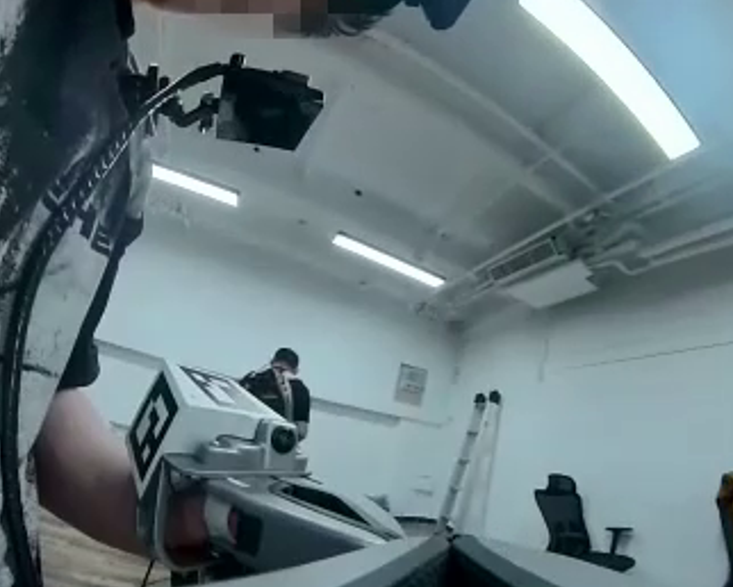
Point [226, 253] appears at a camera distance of 482.9cm.
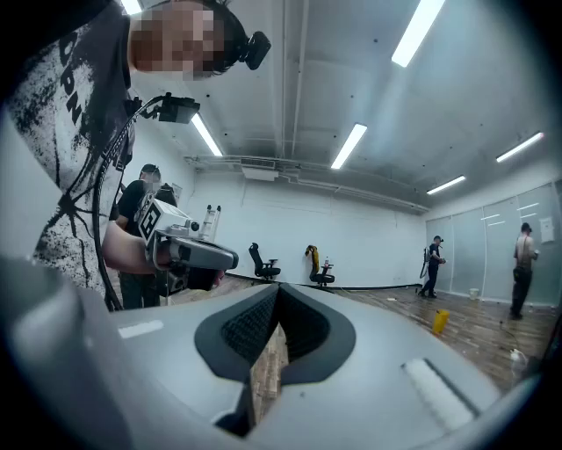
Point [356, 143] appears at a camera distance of 196.5cm.
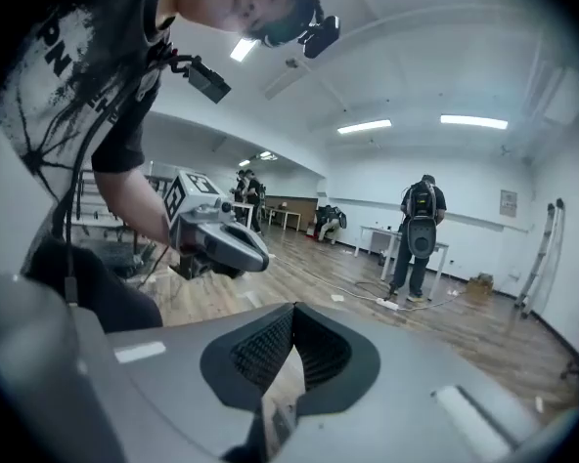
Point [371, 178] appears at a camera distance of 392.5cm.
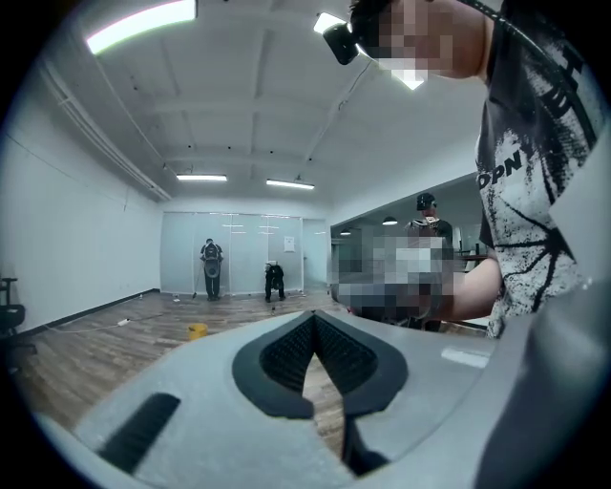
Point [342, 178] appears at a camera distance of 424.2cm.
